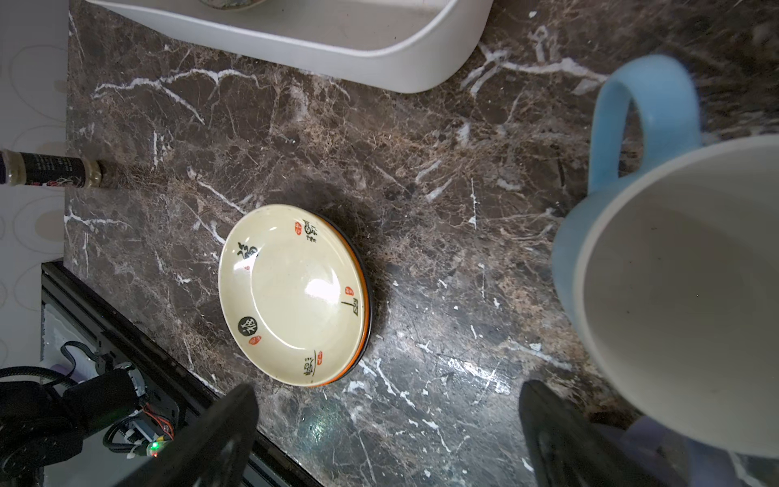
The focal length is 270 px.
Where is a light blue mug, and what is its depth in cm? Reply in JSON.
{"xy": [666, 247], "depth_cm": 15.7}
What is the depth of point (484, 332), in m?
0.204
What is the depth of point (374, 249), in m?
0.234
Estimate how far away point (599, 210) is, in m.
0.089
